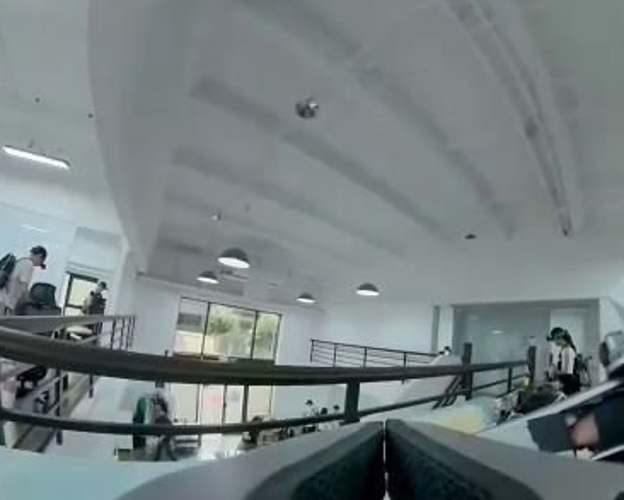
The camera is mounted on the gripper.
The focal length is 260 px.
What is the true 3D distance from the surface at x=346, y=296 to the surface at x=324, y=79?
A. 1.61 metres B. 4.96 metres C. 0.92 metres D. 2.82 metres
Answer:
B. 4.96 metres
Can you tell me whether the surface at x=224, y=306 or the surface at x=280, y=115 is closer to the camera?
A. the surface at x=224, y=306 B. the surface at x=280, y=115
Answer:
B. the surface at x=280, y=115
Determine whether the surface at x=346, y=296 is positioned at a distance of less than 20 metres from the camera.
A. Yes B. No
Answer:
A. Yes
Could you tell me how far apart the surface at x=224, y=306 and the surface at x=381, y=244 really are?
A. 4.11 metres B. 2.23 metres
Answer:
A. 4.11 metres
The surface at x=288, y=330 — depth?
A. 12.48 metres B. 6.32 metres
Answer:
B. 6.32 metres
Estimate depth: the surface at x=381, y=244.
A. 5.95 metres B. 2.84 metres
Answer:
A. 5.95 metres
